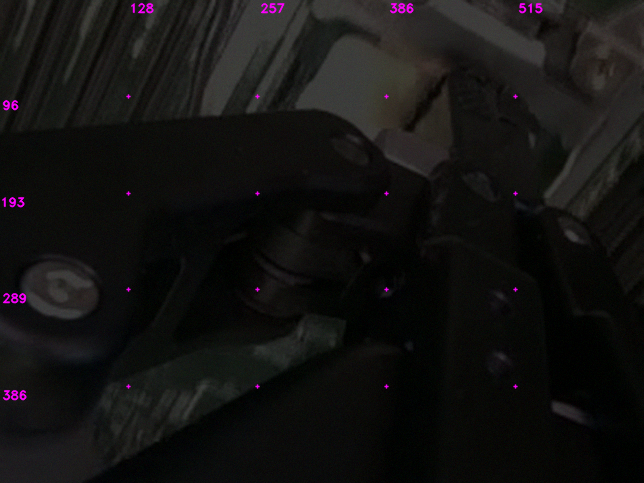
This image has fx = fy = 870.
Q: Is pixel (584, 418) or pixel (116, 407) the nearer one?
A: It's pixel (584, 418).
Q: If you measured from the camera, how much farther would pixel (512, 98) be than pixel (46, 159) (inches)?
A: 2.8in farther.
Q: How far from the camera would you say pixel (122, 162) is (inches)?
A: 3.5in from the camera.
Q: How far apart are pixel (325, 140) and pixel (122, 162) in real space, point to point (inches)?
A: Just about 1.2in.
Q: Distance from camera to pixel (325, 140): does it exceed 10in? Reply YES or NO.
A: NO
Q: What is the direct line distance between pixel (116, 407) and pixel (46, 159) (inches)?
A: About 6.0in, straight-line.
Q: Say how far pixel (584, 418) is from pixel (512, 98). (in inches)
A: Around 3.0in, point to point.
